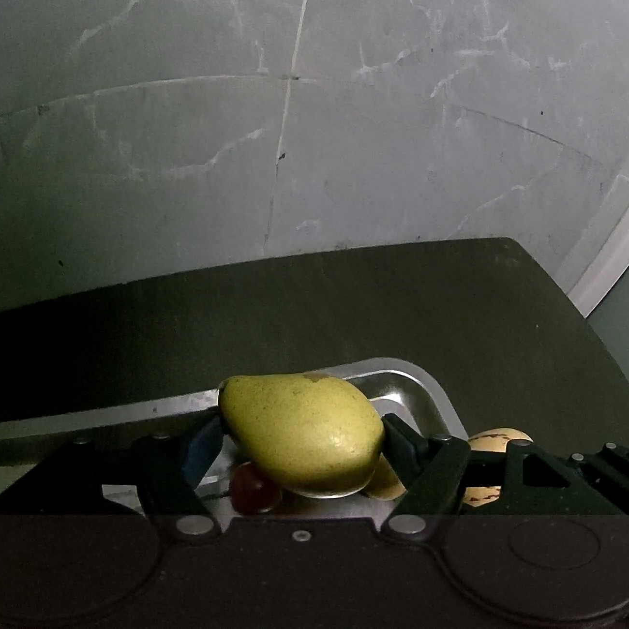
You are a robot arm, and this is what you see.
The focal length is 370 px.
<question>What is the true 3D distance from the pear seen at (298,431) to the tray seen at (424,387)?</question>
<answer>4.7 in</answer>
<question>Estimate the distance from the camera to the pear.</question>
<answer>5.1 in</answer>
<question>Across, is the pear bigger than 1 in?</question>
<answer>Yes</answer>
